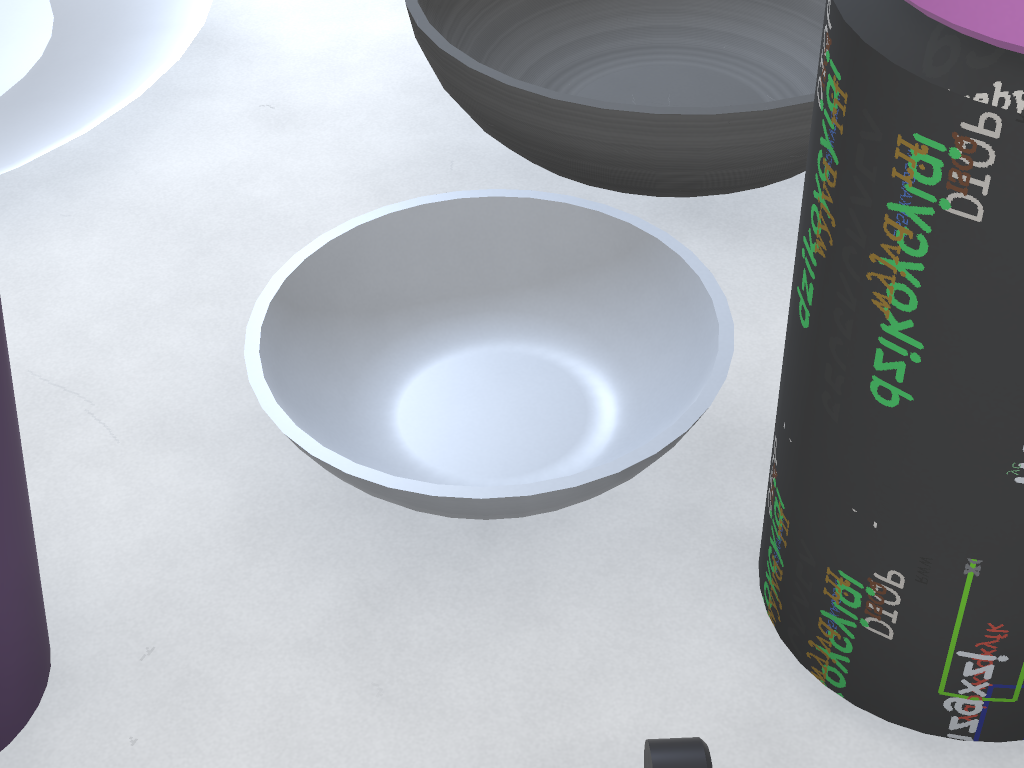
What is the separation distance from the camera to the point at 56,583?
11.78 inches

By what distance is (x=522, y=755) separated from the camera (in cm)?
26.7

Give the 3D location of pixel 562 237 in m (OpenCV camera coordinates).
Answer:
(0.011, -0.033, 0.347)

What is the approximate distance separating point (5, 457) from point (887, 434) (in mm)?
134

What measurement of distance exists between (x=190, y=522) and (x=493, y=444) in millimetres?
63

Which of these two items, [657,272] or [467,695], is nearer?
[467,695]

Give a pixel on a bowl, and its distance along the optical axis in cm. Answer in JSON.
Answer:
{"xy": [636, 72], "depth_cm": 43.4}

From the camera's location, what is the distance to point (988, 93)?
0.616 ft

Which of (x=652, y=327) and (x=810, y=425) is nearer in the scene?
(x=810, y=425)

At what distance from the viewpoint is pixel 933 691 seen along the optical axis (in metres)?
0.25

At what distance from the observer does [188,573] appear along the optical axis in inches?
11.83

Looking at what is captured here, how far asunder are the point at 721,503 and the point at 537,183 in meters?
0.12

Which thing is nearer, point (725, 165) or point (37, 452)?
point (37, 452)

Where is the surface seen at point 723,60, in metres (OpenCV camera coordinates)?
(0.060, -0.091, 0.437)

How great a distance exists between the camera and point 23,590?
10.20 inches

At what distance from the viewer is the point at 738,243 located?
378mm

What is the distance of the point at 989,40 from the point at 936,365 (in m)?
0.05

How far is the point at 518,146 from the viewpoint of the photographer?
0.37m
